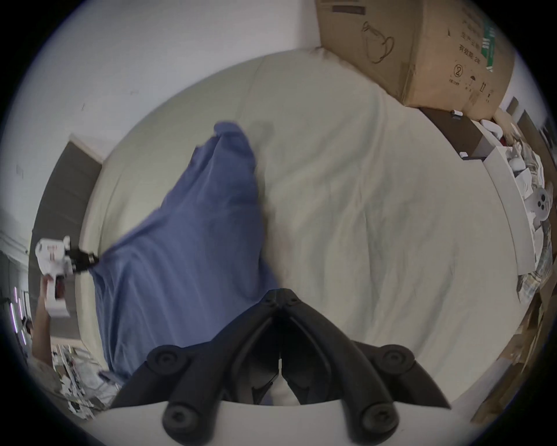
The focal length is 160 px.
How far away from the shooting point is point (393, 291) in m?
0.146

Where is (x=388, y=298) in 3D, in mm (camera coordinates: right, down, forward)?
(123, 84, 146)

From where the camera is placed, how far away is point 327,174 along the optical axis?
21.1 centimetres

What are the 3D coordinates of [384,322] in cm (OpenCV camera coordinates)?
(11.9, 11.1, 13.7)

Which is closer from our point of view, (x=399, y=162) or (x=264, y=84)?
(x=399, y=162)

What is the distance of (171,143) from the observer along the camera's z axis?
1.124 ft

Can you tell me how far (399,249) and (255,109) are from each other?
369 mm

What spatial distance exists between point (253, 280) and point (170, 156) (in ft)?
1.158

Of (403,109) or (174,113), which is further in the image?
(174,113)

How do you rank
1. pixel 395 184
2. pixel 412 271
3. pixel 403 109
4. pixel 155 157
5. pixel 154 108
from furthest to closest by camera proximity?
pixel 154 108
pixel 155 157
pixel 403 109
pixel 395 184
pixel 412 271

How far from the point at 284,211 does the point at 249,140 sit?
15.8 cm

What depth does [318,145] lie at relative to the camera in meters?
0.231

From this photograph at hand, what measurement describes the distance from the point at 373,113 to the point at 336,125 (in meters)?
0.095

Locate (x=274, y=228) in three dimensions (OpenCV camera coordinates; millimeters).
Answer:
(-5, 7, 202)

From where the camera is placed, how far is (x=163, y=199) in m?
0.271

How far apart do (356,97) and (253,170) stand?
0.923ft

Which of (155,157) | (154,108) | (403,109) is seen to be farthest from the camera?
(154,108)

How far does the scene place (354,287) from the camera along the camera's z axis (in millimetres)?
159

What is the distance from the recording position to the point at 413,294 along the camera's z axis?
0.138 meters

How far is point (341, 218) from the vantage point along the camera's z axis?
18.8 centimetres

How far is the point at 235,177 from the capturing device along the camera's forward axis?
230 millimetres

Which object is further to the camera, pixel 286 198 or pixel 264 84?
pixel 264 84
